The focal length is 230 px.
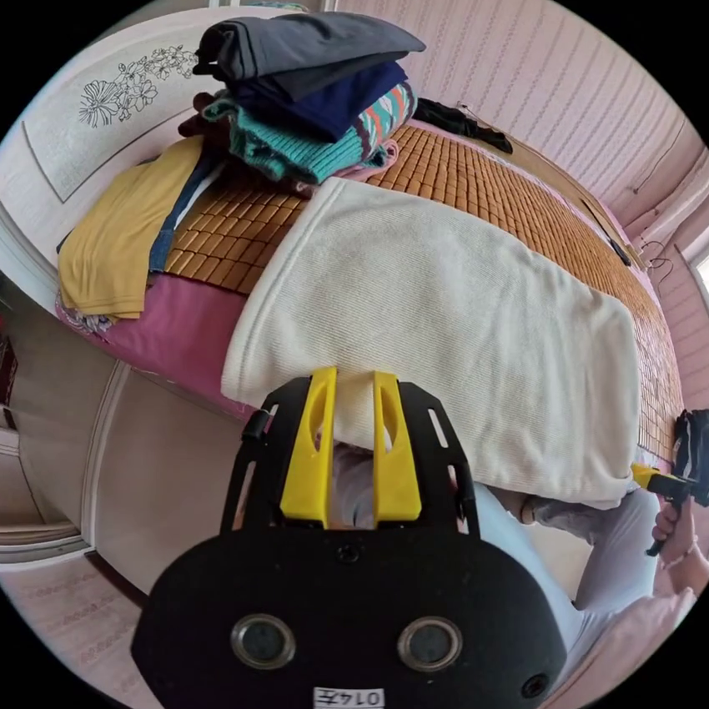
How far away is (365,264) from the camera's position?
17.1 cm

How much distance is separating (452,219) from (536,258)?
103 mm

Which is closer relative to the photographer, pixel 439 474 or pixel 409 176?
pixel 439 474

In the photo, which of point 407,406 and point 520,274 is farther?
point 520,274

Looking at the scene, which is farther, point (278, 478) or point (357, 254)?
point (357, 254)

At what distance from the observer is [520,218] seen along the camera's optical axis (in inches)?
16.12

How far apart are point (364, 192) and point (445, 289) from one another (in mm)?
133

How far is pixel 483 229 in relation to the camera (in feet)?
0.648

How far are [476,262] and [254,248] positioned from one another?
0.259 m

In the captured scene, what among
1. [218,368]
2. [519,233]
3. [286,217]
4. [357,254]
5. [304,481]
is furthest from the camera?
[519,233]

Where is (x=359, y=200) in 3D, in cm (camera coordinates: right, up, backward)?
(0.5, 14.9, -20.1)

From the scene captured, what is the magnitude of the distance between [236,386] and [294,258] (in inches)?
4.20

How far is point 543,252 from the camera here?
1.229ft

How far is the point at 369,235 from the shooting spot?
182 mm

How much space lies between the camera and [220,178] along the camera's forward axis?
0.323m

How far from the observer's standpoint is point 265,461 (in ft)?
0.233

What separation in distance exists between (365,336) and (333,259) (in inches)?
2.64

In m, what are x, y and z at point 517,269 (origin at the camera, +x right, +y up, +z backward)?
(0.158, 0.086, -0.189)

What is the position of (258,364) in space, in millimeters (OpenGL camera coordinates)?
(-66, -7, -155)

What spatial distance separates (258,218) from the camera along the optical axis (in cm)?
29.7

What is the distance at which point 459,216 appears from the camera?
19.9cm

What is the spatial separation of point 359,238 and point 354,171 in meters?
0.272

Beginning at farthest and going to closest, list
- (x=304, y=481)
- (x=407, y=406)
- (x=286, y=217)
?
(x=286, y=217), (x=407, y=406), (x=304, y=481)
